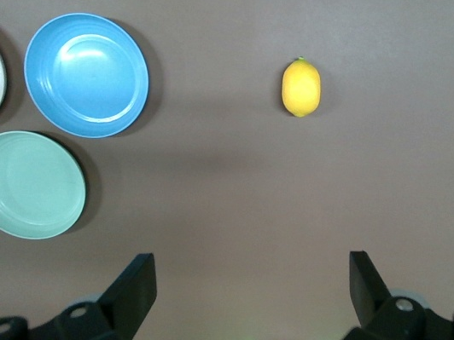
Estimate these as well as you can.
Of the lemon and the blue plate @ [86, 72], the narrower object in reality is the lemon.
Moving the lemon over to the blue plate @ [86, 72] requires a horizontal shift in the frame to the left.
